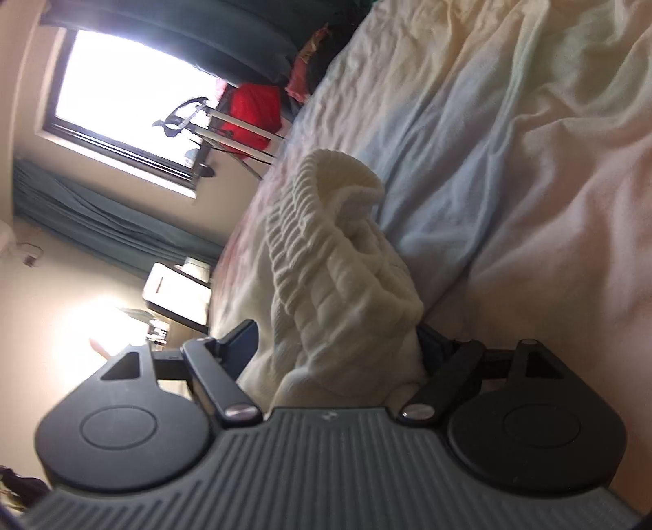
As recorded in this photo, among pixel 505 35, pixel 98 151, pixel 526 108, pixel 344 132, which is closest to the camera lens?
pixel 526 108

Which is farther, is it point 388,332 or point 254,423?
point 388,332

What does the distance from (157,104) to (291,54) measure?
3.030 feet

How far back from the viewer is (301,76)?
1220mm

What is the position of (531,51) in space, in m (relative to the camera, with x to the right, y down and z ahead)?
(0.133, -0.135, 0.134)

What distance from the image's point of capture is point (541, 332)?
4.14 inches

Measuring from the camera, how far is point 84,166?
1.525m

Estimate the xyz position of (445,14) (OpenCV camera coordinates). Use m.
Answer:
(0.144, -0.304, 0.275)

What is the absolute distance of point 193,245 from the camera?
6.345 ft

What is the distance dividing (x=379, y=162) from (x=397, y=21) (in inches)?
12.23

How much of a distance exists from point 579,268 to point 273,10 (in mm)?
1693

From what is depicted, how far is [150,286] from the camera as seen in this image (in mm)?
1361

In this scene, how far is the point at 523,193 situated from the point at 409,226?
9.6cm

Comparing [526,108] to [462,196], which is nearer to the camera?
[526,108]

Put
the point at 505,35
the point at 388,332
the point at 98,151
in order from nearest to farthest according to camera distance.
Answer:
the point at 388,332
the point at 505,35
the point at 98,151

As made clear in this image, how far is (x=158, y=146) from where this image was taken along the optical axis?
1701 mm

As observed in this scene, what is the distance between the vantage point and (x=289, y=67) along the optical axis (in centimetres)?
133.5

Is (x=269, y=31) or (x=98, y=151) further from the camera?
(x=98, y=151)

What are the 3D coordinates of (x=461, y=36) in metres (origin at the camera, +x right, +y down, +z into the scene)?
(0.135, -0.227, 0.235)

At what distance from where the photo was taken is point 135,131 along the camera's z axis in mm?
1591

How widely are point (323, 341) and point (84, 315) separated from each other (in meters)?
2.147

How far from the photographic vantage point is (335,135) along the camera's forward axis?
43.8cm

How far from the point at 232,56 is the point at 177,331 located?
4.791 ft
